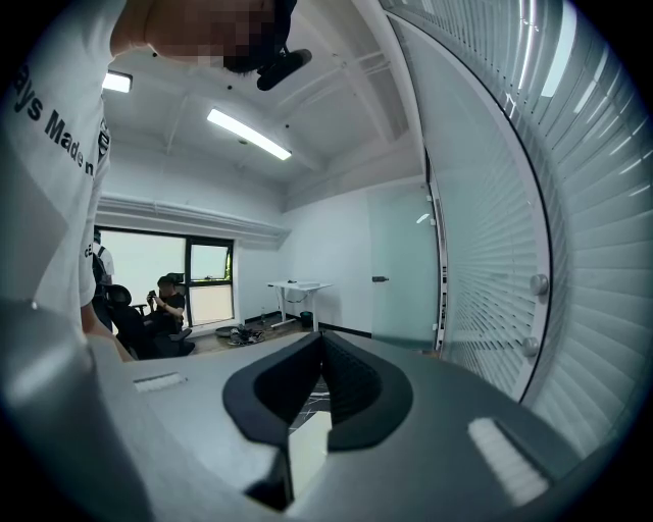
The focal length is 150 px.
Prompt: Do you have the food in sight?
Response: no

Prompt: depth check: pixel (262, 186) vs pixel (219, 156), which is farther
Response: pixel (262, 186)

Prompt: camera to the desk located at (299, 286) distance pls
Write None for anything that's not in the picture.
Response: 2.32m

